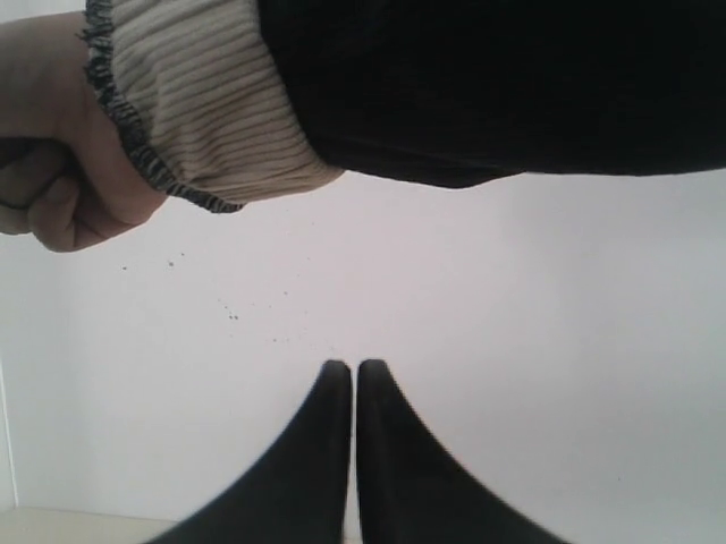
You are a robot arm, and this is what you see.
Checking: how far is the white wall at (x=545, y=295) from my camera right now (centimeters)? The white wall at (x=545, y=295) sits about 65.5 centimeters away.
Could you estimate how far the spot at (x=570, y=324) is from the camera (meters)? Around 0.649 meters.
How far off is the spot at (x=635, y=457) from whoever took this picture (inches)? Somewhere near 25.0 inches.
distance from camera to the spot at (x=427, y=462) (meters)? 0.078 meters.
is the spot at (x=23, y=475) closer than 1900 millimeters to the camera Yes.
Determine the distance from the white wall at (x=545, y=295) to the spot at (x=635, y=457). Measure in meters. Roughly 0.204 meters.
